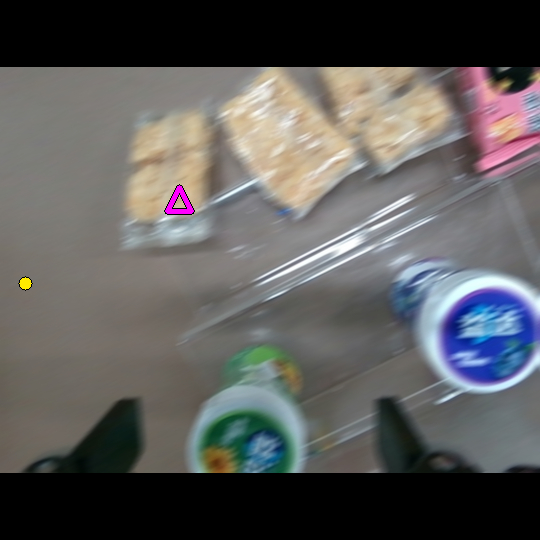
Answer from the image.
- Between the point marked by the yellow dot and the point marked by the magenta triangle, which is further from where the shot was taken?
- Looking at the point marked by the magenta triangle and the point marked by the yellow dot, the one further back is the point marked by the yellow dot.
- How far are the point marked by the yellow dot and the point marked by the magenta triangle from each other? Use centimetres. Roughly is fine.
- The estimated distance from the point marked by the magenta triangle to the point marked by the yellow dot is 18 centimeters.
